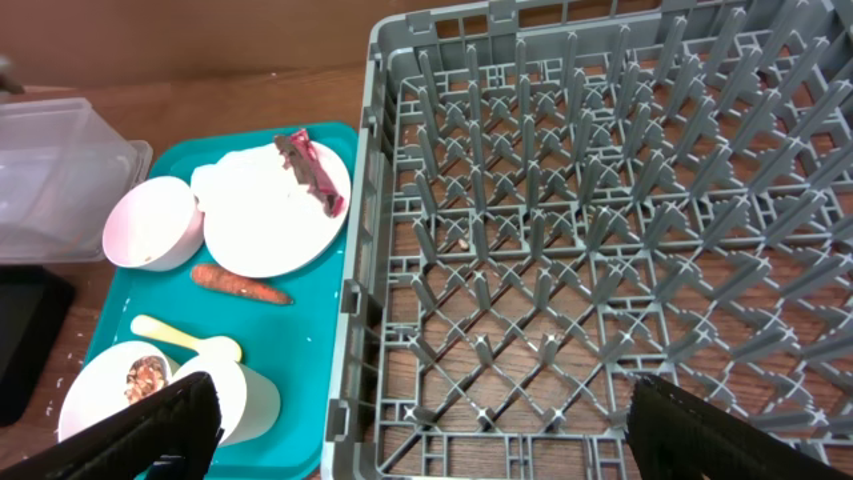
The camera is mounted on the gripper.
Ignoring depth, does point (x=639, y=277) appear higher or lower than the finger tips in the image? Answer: Higher.
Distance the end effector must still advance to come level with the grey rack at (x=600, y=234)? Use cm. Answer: 27.8 centimetres.
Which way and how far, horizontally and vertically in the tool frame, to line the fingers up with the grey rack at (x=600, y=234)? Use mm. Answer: Right: 155 millimetres, down: 84 millimetres.
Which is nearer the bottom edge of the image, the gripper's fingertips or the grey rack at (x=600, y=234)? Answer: The gripper's fingertips.
